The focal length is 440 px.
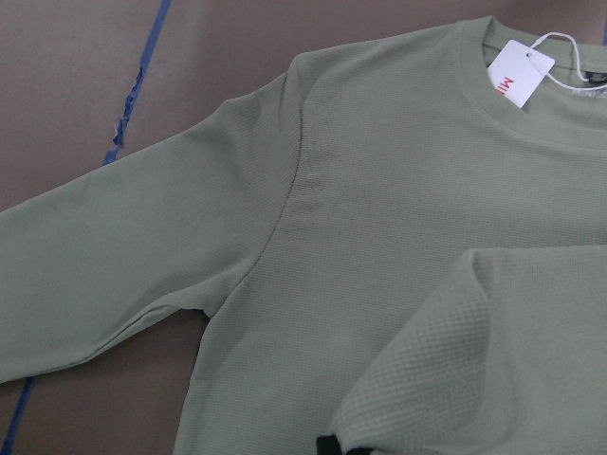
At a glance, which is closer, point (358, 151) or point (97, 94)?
point (358, 151)

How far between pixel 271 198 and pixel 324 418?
6.83 inches

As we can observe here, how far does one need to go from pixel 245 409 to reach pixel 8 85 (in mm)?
390

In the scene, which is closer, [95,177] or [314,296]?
[314,296]

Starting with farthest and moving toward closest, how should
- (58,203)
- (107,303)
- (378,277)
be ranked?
1. (58,203)
2. (107,303)
3. (378,277)

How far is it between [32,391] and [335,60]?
1.234ft

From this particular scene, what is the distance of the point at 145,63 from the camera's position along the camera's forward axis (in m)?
0.42

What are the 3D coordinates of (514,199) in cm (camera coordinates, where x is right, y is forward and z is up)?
(16.0, 33.4, 2.0)

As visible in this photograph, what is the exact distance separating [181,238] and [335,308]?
0.462ft

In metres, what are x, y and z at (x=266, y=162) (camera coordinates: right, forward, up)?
(-0.033, 0.373, 0.054)

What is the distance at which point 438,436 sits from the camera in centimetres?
20.6

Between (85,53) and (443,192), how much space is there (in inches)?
14.38

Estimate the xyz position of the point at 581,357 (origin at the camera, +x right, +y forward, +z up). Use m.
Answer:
(0.163, 0.257, -0.077)

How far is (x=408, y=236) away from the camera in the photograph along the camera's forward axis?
339mm

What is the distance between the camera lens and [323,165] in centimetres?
36.4

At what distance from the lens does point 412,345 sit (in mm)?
211

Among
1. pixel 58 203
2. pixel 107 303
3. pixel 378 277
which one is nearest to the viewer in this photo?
pixel 378 277

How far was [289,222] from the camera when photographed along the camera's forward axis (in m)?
0.36

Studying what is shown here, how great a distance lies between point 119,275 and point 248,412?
15.6cm

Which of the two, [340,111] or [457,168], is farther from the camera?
[340,111]

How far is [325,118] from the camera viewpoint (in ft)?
1.23

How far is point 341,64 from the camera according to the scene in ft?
1.27

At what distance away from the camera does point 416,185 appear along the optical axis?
34.8 cm
